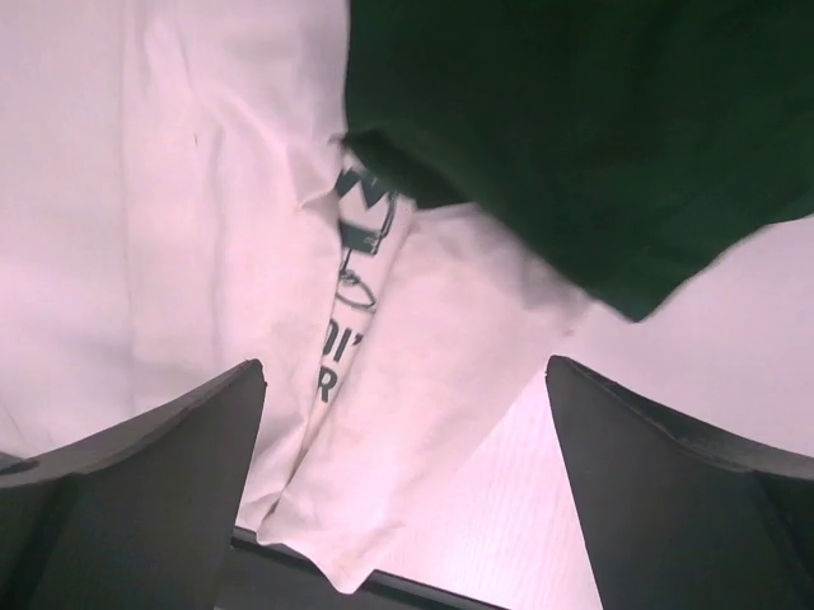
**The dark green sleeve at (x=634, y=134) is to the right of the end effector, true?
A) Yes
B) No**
A

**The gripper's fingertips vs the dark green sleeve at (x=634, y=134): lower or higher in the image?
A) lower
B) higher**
A

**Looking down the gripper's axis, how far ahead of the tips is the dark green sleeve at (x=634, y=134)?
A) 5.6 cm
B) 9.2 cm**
B

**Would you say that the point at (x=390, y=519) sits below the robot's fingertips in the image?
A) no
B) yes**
B

